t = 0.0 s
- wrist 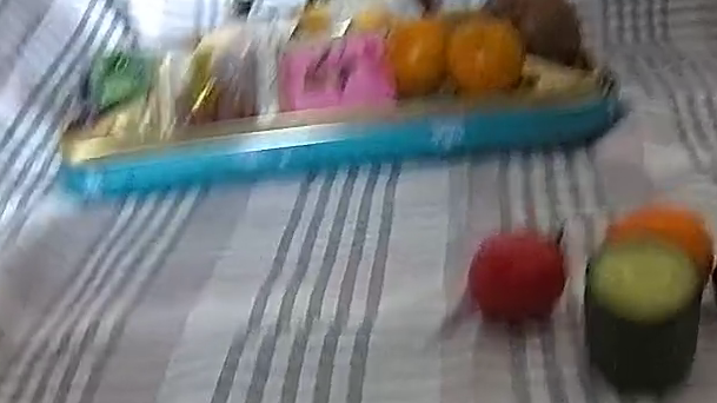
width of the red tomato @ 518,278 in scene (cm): 3.5
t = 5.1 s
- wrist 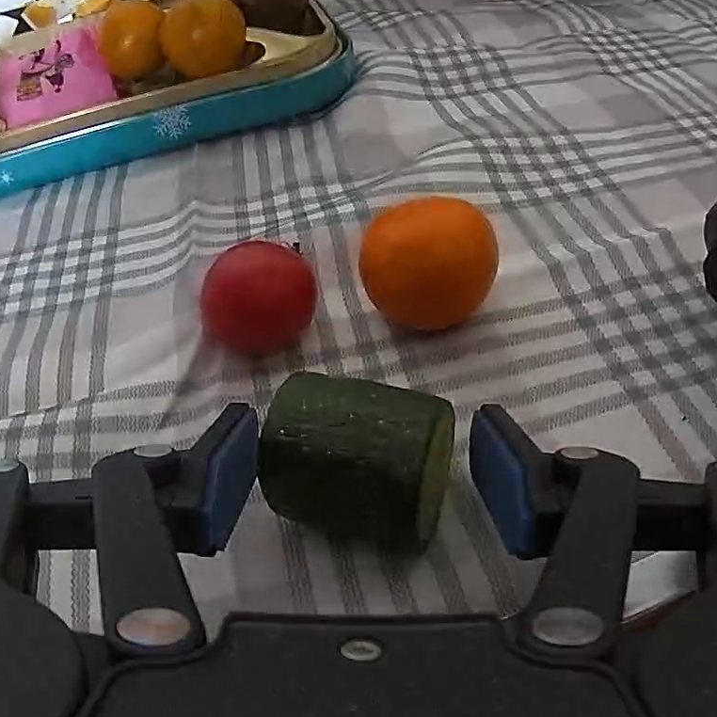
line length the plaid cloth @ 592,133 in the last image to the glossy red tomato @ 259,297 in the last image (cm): 17.7
